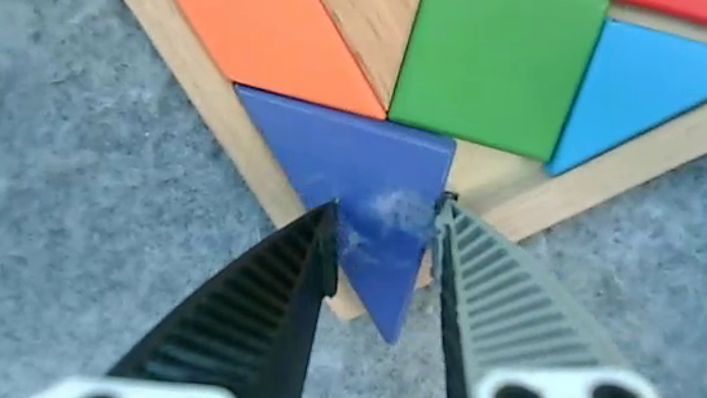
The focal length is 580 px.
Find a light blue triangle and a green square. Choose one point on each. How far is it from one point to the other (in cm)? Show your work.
Light blue triangle: at (645, 79), depth ≈ 11.7 cm
Green square: at (496, 52), depth ≈ 11.7 cm
Difference in the image plane ≈ 3.0 cm
Depth difference = 11.7 - 11.7 = 0.0 cm
Distance = √(difference in the image plane² + depth difference²) = √(3.0² + 0.0²) = 3.0 cm
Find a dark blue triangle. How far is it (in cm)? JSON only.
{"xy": [367, 178], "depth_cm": 12.7}
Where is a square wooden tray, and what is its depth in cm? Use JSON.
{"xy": [157, 8], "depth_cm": 11.8}
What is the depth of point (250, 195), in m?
0.14
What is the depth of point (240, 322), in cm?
9.1
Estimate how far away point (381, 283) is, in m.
0.14
